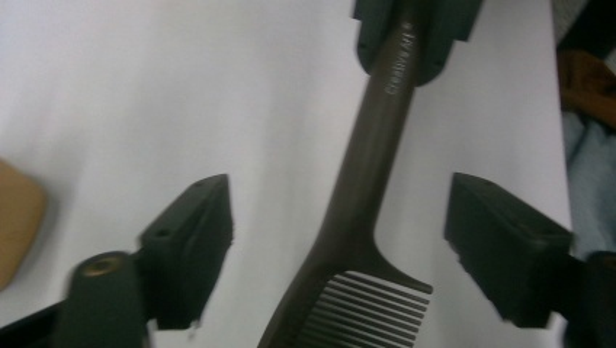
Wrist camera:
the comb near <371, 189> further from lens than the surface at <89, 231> nope
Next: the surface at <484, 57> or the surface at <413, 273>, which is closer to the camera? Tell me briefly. The surface at <413, 273> is closer to the camera.
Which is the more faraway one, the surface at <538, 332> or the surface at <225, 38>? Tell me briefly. The surface at <225, 38>, I'd say.
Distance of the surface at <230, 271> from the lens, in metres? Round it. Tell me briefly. The surface at <230, 271> sits about 0.17 m away.
